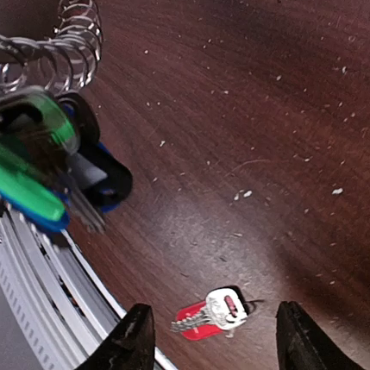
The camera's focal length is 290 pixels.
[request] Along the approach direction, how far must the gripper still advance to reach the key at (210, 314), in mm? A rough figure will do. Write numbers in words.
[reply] forty-eight millimetres
